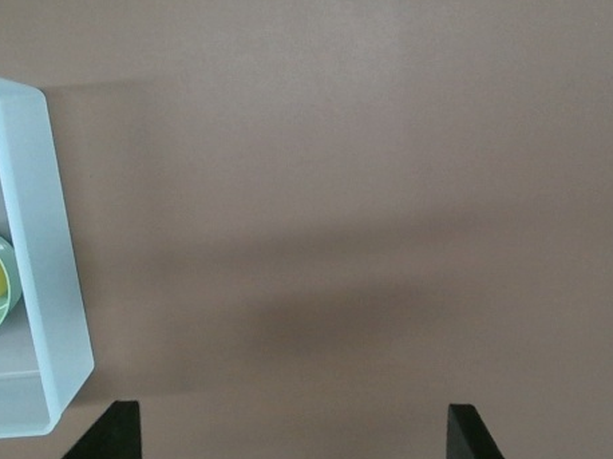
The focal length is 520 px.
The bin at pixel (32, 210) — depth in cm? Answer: 47.6 centimeters.
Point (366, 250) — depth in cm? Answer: 53.9 centimeters.
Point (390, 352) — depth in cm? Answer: 56.2 centimeters.
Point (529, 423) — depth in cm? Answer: 57.3 centimeters.
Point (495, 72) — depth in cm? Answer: 49.6 centimeters.
